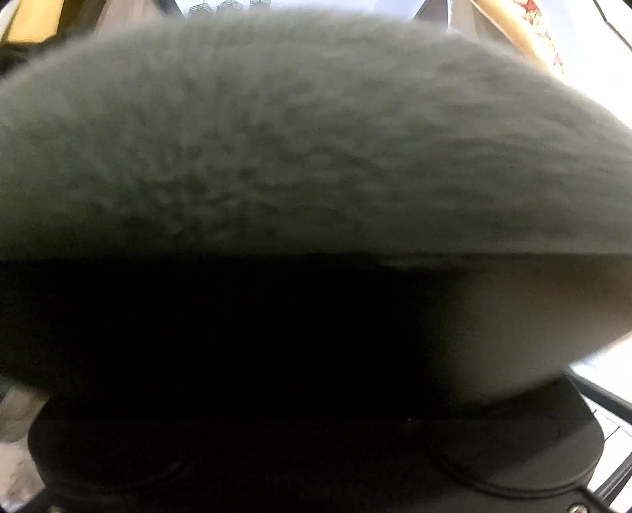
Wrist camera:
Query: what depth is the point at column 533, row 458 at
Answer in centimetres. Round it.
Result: roughly 4 centimetres
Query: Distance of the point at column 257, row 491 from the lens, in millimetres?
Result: roughly 37 millimetres
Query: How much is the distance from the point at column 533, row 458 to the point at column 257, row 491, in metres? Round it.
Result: roughly 0.05 metres
